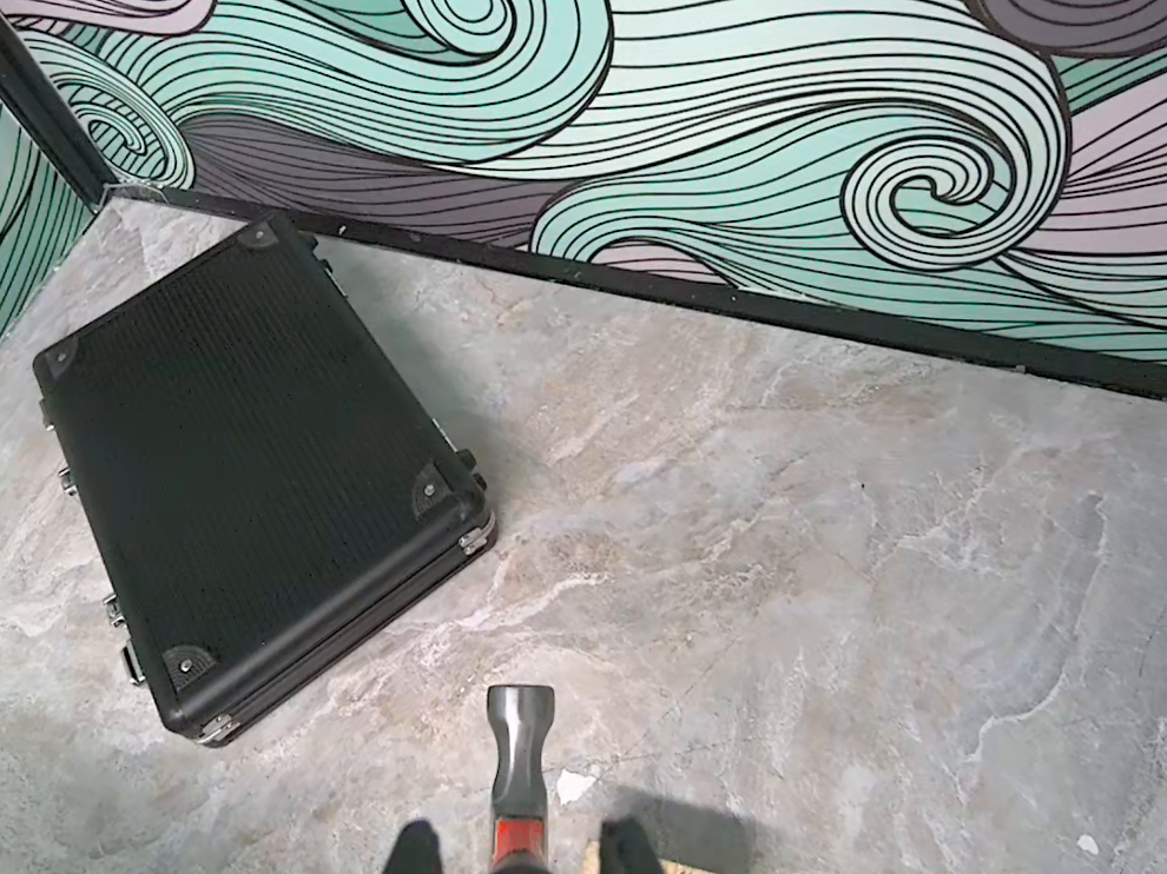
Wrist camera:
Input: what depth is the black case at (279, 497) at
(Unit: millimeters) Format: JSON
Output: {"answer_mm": 480}
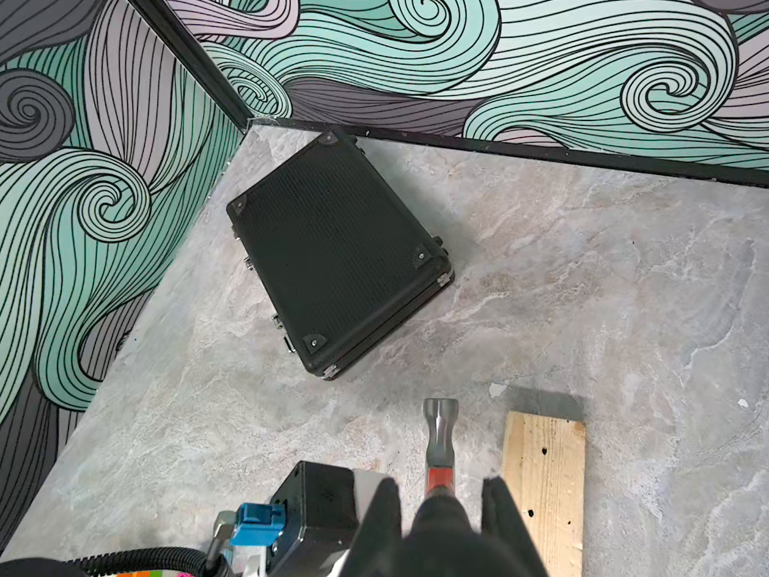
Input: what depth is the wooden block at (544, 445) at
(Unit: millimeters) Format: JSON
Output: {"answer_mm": 406}
